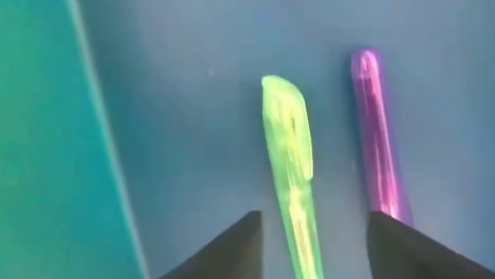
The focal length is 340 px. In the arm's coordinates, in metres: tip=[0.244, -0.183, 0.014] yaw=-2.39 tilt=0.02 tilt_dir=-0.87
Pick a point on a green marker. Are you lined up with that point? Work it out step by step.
Green marker: pixel (294, 181)
Where the gripper would land: (313, 200)
Error right in the image ≈ -0.007 m
Error up in the image ≈ 0.009 m
Image right, in the arm's axes = (cos(yaw), sin(yaw)) = (cos(-2.39), sin(-2.39)) = (-0.731, -0.683)
Image up, in the arm's axes = (-sin(yaw), cos(yaw)) = (0.683, -0.731)
Move = error right × image right + error up × image up = -0.007 × (-0.731, -0.683) + 0.009 × (0.683, -0.731) = (0.011, -0.002) m
Target = tip + move = (0.244, -0.183) + (0.011, -0.002) = (0.255, -0.185) m
Length of the move = √(0.011² + (-0.002)²) = 0.011 m
Lined up (within 0.02 m)? 0.011 < 0.02, so yes
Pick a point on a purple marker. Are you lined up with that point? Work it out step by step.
Purple marker: pixel (376, 148)
Where the gripper would land: (313, 200)
Error right in the image ≈ 0.023 m
Error up in the image ≈ 0.020 m
Image right, in the arm's axes = (cos(yaw), sin(yaw)) = (cos(-2.39), sin(-2.39)) = (-0.731, -0.683)
Image up, in the arm's axes = (-sin(yaw), cos(yaw)) = (0.683, -0.731)
Move = error right × image right + error up × image up = 0.023 × (-0.731, -0.683) + 0.020 × (0.683, -0.731) = (-0.003, -0.030) m
Target = tip + move = (0.244, -0.183) + (-0.003, -0.030) = (0.241, -0.213) m
Length of the move = √((-0.003)² + (-0.030)²) = 0.030 m
Lined up (within 0.02 m)? 0.030 ≥ 0.02, so no
